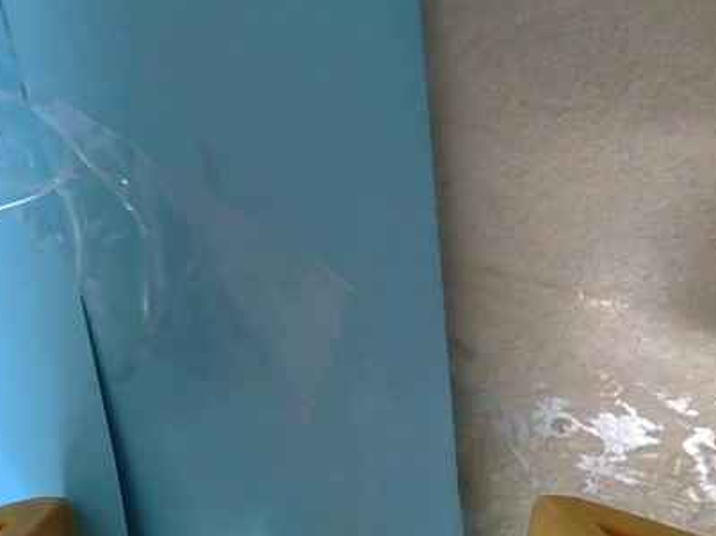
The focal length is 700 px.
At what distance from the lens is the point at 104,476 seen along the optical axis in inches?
3.51

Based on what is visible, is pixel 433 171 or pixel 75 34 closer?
pixel 75 34

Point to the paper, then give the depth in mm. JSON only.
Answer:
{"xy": [246, 88], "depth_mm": 85}

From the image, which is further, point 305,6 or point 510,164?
point 510,164

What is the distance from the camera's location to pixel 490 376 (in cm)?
14.0

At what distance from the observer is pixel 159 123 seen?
0.260 feet

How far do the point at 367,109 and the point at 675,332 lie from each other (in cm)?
6.1

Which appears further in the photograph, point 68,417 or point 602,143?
point 602,143

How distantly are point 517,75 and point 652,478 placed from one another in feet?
0.245

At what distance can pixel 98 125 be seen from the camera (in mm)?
76

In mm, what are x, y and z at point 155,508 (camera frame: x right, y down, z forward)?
(-27, 32, 92)

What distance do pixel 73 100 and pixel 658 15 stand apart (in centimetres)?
7.8

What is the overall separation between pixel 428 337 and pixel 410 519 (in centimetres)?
3.4

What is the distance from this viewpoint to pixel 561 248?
4.76 inches

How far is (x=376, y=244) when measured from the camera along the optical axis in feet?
0.352

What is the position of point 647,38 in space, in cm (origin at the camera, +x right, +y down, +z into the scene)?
(4.0, -3.2, 10.1)

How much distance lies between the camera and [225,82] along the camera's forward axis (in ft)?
0.273

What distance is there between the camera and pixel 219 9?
0.081 metres
